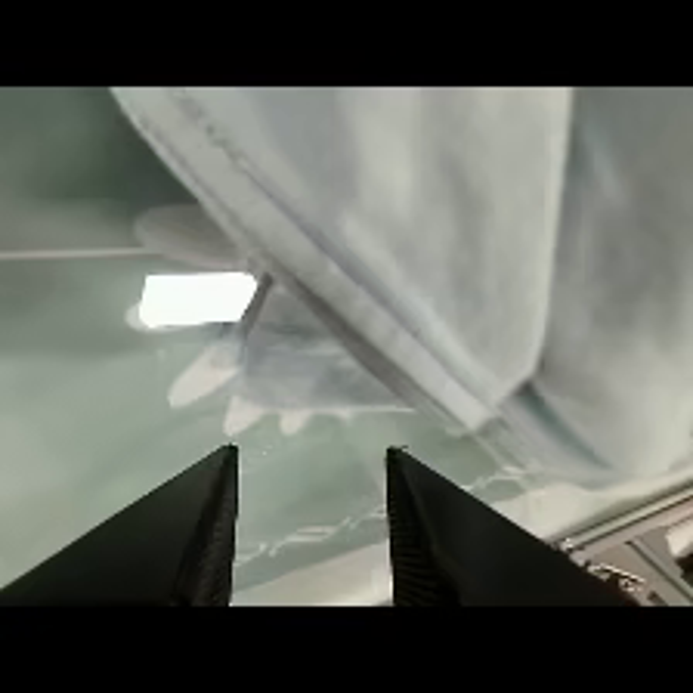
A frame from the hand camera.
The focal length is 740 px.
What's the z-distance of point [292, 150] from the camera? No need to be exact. 16 centimetres
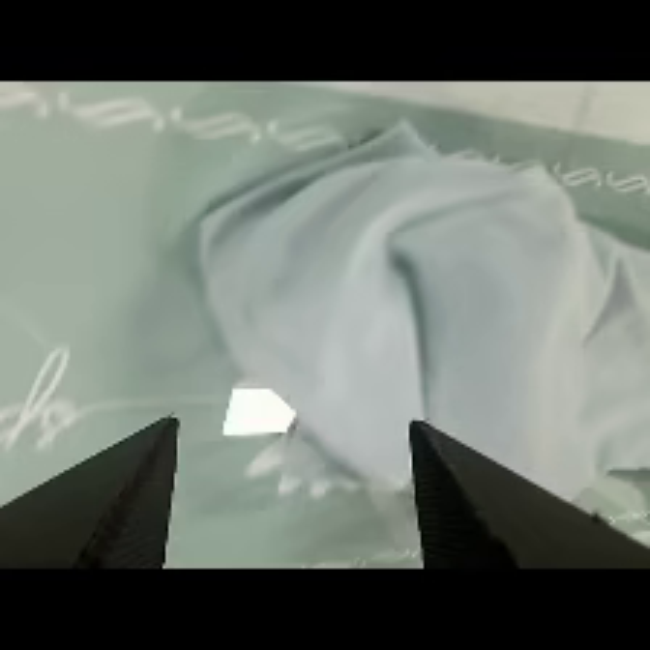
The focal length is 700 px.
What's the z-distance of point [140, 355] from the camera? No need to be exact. 26 centimetres
